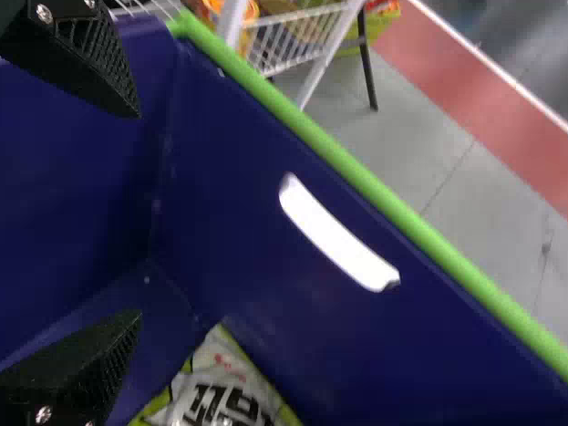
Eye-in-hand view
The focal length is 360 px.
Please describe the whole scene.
The camera looks down into a deep, dark blue-purple container with a bright green rim and a white strip on one side. A white and green package with large dark numbers lies at the bottom, and black gripper fingers show at the left edge. Outside the container are a white wire basket with colourful items and a grey floor with a reddish band.
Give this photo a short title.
Gripper over a green-rimmed blue bin
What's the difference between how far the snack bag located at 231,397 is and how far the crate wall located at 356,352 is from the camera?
6.9 centimetres
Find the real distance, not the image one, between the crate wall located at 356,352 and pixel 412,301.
9.0 centimetres
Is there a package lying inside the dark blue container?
Yes, at the bottom.
